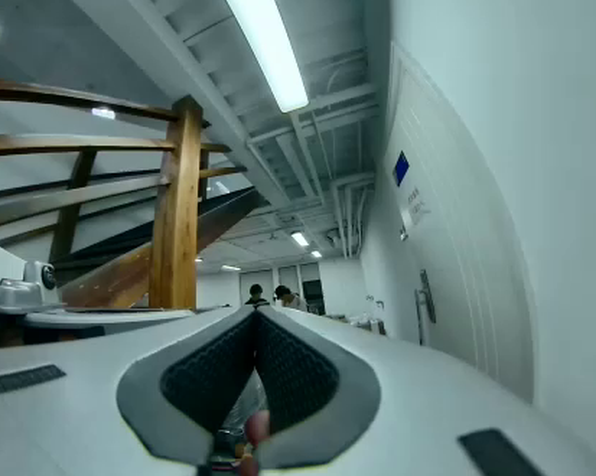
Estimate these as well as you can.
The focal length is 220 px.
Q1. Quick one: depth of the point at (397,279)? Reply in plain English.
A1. Roughly 237 cm from the viewpoint.

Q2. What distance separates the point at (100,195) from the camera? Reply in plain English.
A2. Maybe 56 cm.

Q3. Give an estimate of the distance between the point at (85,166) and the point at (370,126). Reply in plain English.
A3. Just about 277 cm.

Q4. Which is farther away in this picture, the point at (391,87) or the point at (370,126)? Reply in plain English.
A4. It would be the point at (370,126).

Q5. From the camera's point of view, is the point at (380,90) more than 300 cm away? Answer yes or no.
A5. no

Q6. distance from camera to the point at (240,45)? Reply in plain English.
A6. The depth is 104 cm.

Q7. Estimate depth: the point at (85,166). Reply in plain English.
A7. Roughly 138 cm from the viewpoint.

